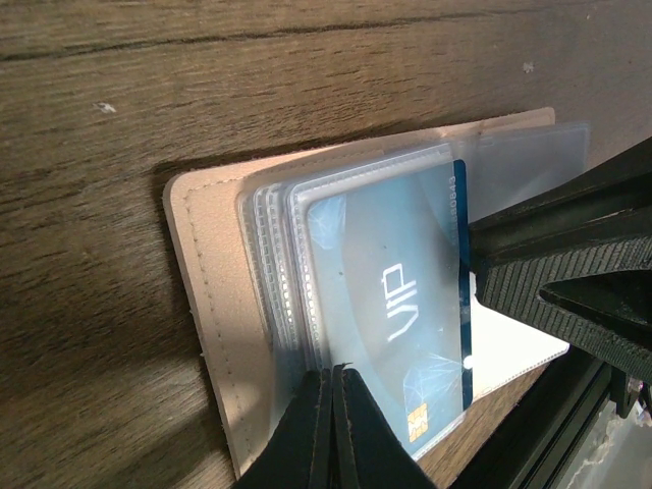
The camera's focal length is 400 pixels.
* **estimated depth of pixel (239,170):** 80 millimeters
* **estimated 3D distance, pixel (291,284) to pixel (136,53):** 52 millimeters
* **pixel (77,360) z distance from camera:** 71 millimeters
* **est. distance pixel (567,291) to pixel (122,84):** 118 millimeters
* **pixel (136,53)/pixel (395,235) farther from lens:** pixel (395,235)
* **depth of pixel (567,291):** 110 millimeters
* **distance camera to pixel (291,284):** 87 millimeters
